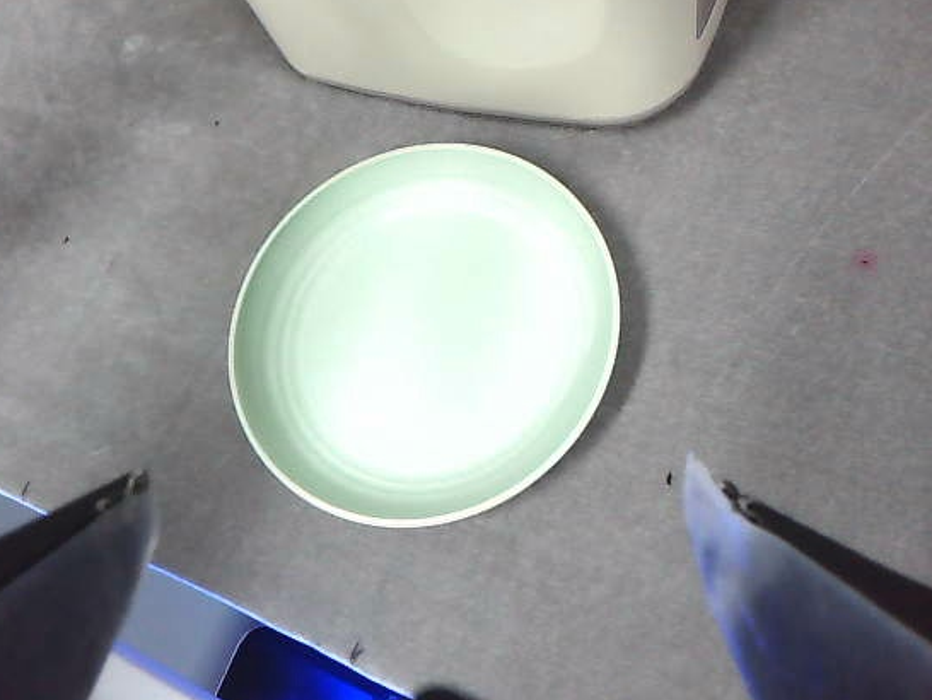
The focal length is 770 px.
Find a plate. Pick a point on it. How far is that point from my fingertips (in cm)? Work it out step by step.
Where the fingertips would meet: at (425, 491), depth ≈ 13.4 cm
Plate: at (422, 328), depth ≈ 39.7 cm
Forward = object depth - fingertip depth = 39.7 - 13.4 = 26.3 cm
Right of the fingertips ≈ -0.2 cm
Down from the fingertips ≈ -3.3 cm
Straight-line distance = √(forward² + right² + down²) = √(26.3² + (-0.2)² + (-3.3)²) = 26.5 cm
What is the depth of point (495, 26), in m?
0.343
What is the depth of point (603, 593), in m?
0.335
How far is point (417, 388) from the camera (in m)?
0.386
